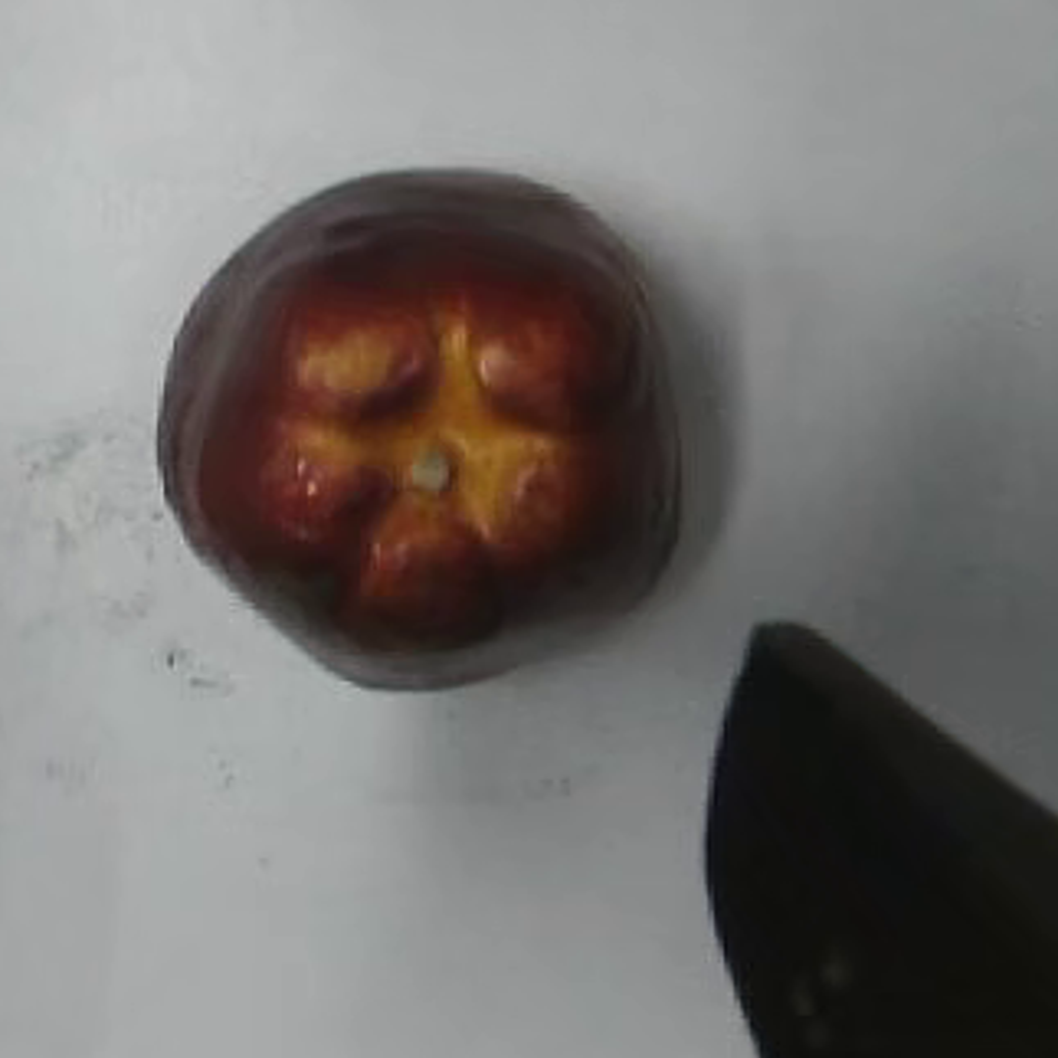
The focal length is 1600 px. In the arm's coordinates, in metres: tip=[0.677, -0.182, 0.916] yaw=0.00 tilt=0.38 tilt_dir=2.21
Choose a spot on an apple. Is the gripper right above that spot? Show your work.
Apple: at (420, 427)
Spot straight below the gripper: (402, 613)
Offset right in the image ≈ 0.001 m
Offset up in the image ≈ 0.020 m
Image right, in the arm's axes = (cos(yaw), sin(yaw)) = (cos(0.00), sin(0.00)) = (1.000, 0.000)
Image up, in the arm's axes = (-sin(yaw), cos(yaw)) = (0.000, 1.000)
Move = offset right · image right + offset up · image up = 0.001 · (1.000, 0.000) + 0.020 · (0.000, 1.000) = (0.001, 0.020) m
Target = tip + move = (0.677, -0.182) + (0.001, 0.020) = (0.678, -0.162) m
Length of the move = √(0.001² + 0.020²) = 0.02002 m
Lined up (within 0.02 m)? 0.02002 ≥ 0.02, so no
